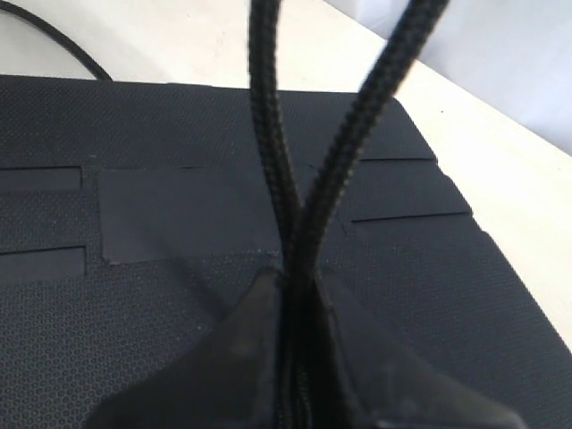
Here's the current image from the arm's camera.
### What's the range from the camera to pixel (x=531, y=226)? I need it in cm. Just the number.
33.2

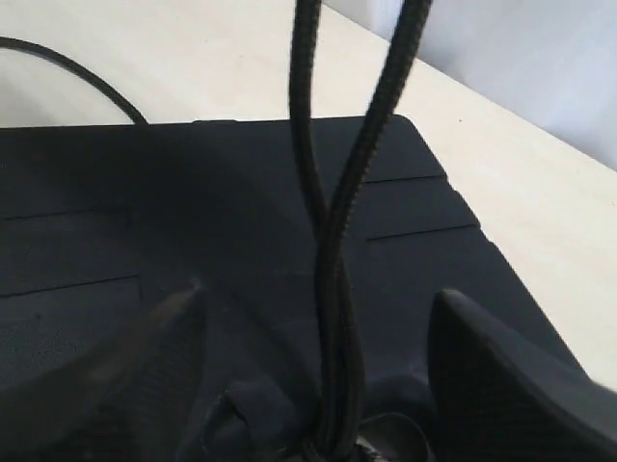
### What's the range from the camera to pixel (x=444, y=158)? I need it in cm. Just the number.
39.5

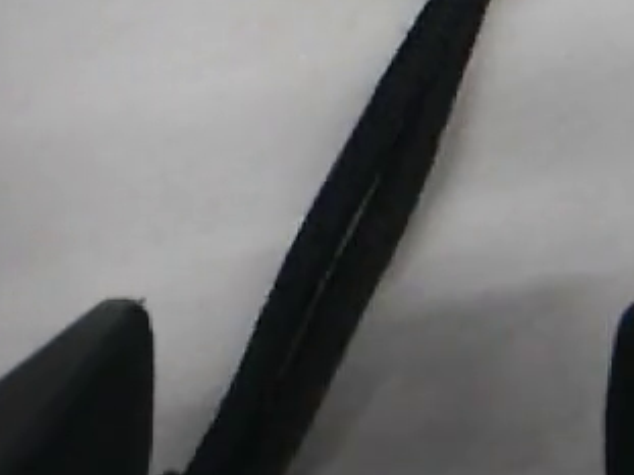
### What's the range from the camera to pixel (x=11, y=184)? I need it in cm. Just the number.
19.0

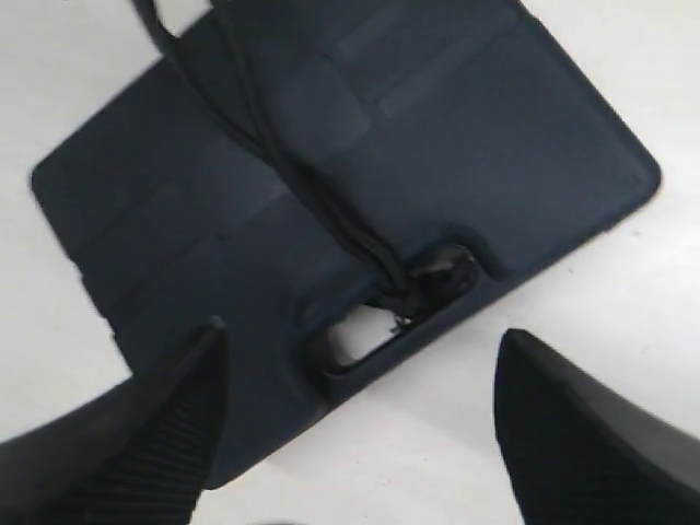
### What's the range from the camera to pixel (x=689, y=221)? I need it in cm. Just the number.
27.7

